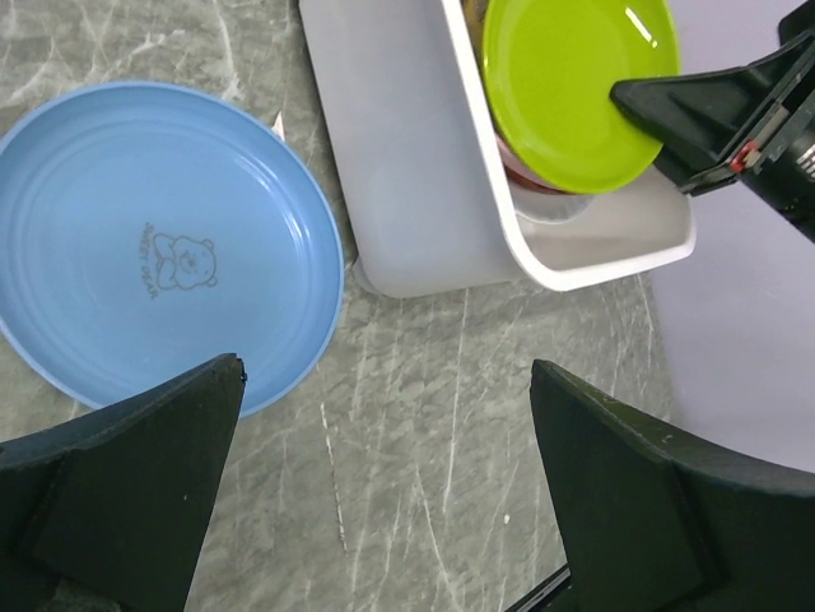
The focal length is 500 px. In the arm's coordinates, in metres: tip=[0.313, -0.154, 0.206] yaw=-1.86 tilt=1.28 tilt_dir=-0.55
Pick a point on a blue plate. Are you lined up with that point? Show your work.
Blue plate: at (171, 239)
Spot straight below the gripper: (180, 410)
Error right in the picture ≈ -0.021 m
Error up in the picture ≈ 0.101 m
Picture right, in the arm's axes = (cos(yaw), sin(yaw)) = (cos(-1.86), sin(-1.86)) = (-0.285, -0.958)
Picture up, in the arm's axes = (-sin(yaw), cos(yaw)) = (0.958, -0.285)
Move = error right * picture right + error up * picture up = -0.021 * (-0.285, -0.958) + 0.101 * (0.958, -0.285) = (0.103, -0.009) m
Goal = tip + move = (0.313, -0.154) + (0.103, -0.009) = (0.416, -0.163) m
Distance to move = sqrt(0.103^2 + (-0.009)^2) = 0.103 m
Lined up (within 0.02 m)? 0.103 >= 0.02, so no
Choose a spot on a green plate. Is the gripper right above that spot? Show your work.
Green plate: at (555, 56)
Spot straight below the gripper: (180, 410)
Error right in the picture ≈ 0.140 m
Error up in the picture ≈ 0.216 m
Picture right, in the arm's axes = (cos(yaw), sin(yaw)) = (cos(-1.86), sin(-1.86)) = (-0.285, -0.958)
Picture up, in the arm's axes = (-sin(yaw), cos(yaw)) = (0.958, -0.285)
Move = error right * picture right + error up * picture up = 0.140 * (-0.285, -0.958) + 0.216 * (0.958, -0.285) = (0.167, -0.196) m
Goal = tip + move = (0.313, -0.154) + (0.167, -0.196) = (0.480, -0.350) m
Distance to move = sqrt(0.167^2 + (-0.196)^2) = 0.257 m
Lined up (within 0.02 m)? 0.257 >= 0.02, so no
